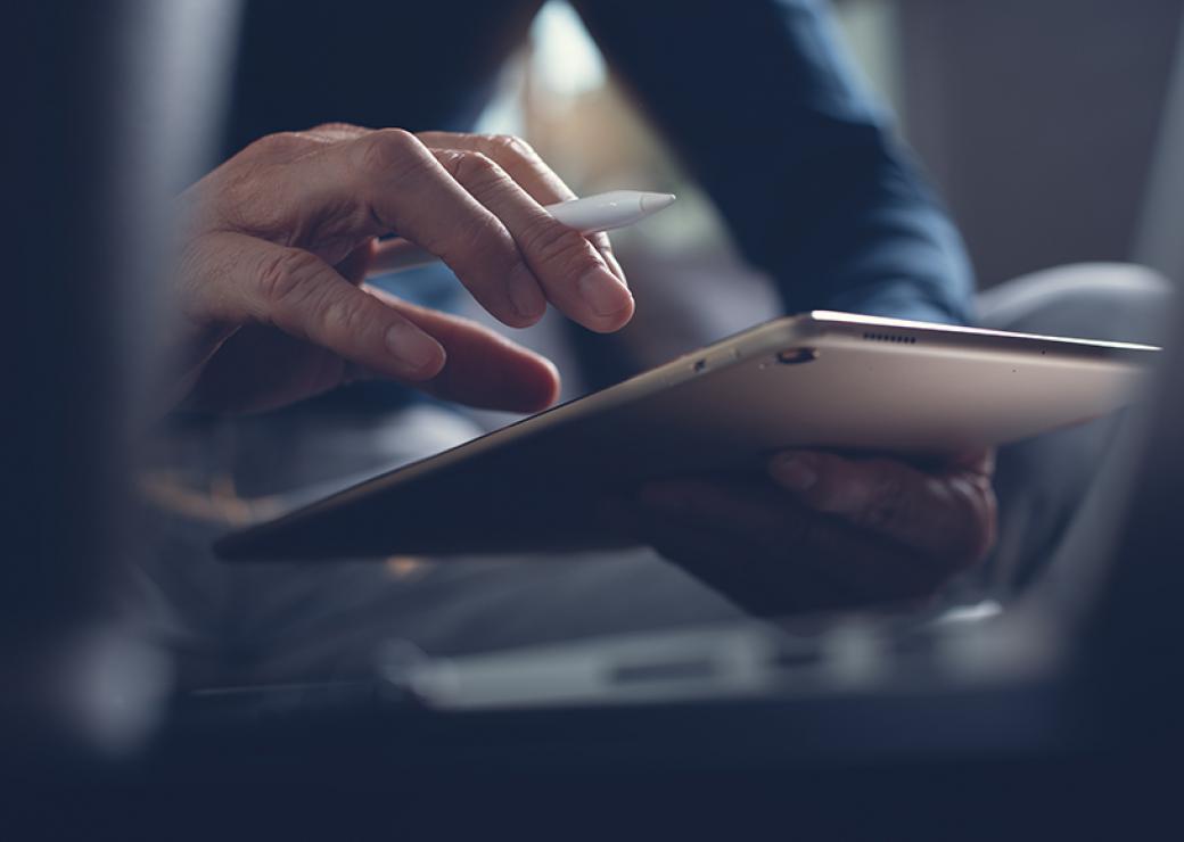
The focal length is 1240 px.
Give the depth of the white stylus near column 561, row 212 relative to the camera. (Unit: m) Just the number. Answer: 0.32
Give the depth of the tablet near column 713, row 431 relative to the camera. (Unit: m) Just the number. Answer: 0.31
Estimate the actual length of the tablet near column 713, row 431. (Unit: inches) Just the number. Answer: 10
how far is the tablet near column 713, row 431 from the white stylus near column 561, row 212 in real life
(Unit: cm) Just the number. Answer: 7
